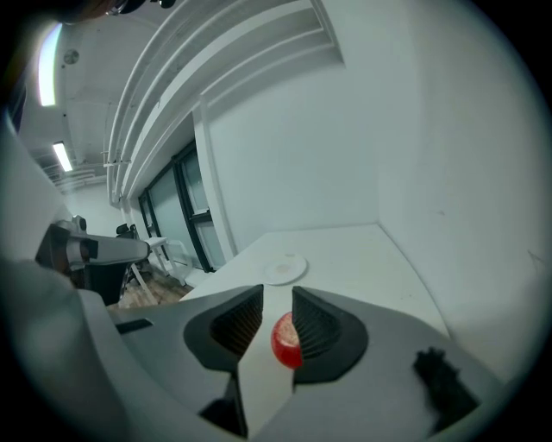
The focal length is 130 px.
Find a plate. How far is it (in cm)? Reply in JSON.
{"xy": [285, 272], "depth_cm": 37.0}
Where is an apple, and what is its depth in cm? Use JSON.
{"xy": [285, 341], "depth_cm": 12.8}
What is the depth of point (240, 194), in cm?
81.8
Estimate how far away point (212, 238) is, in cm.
158.4
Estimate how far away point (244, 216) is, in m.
0.855
